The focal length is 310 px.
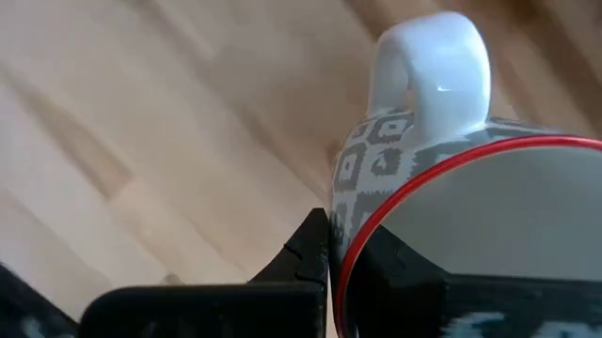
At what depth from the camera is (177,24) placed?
191 mm

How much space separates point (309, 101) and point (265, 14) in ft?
0.20

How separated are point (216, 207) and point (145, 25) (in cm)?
12.8

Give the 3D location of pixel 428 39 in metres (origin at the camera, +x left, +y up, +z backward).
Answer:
(-0.030, 0.032, -0.075)

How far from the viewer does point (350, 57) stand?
0.20m

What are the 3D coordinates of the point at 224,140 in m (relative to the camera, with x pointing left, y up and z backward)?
(0.057, 0.021, -0.210)

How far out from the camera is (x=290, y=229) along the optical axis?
0.23 metres

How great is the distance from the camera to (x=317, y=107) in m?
0.20

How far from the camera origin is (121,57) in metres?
0.20

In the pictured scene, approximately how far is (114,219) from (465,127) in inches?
9.47

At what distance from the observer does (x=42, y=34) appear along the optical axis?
194mm

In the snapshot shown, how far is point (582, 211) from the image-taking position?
98mm

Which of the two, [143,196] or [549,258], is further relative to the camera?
[143,196]

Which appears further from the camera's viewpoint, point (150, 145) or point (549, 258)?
point (150, 145)

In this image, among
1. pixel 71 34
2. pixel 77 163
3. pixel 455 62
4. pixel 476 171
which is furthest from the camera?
pixel 77 163

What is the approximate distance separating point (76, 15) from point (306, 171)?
0.581 feet

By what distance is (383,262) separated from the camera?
6.7 centimetres

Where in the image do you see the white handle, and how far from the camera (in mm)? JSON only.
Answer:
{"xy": [428, 65], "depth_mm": 74}
